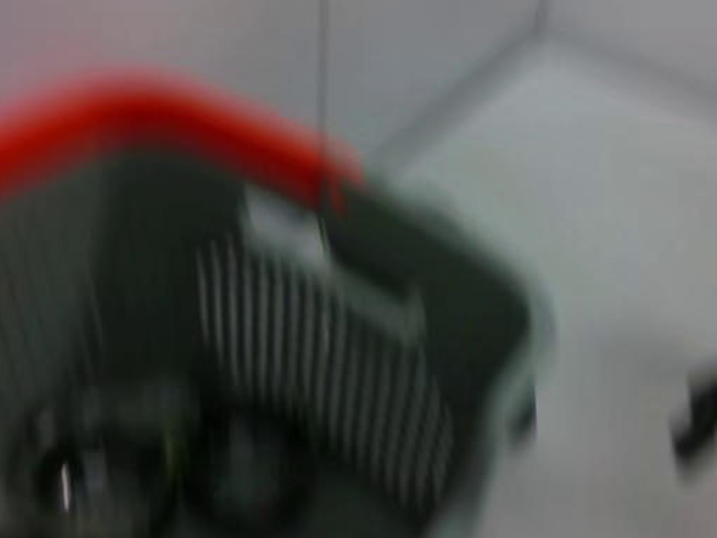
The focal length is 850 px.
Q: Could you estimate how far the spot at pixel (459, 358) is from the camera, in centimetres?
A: Close to 38.8 cm.
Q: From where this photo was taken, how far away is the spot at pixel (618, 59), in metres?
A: Around 0.891 m.
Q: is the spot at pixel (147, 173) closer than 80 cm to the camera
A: yes
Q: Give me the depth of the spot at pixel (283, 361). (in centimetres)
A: The spot at pixel (283, 361) sits about 47.8 cm away.
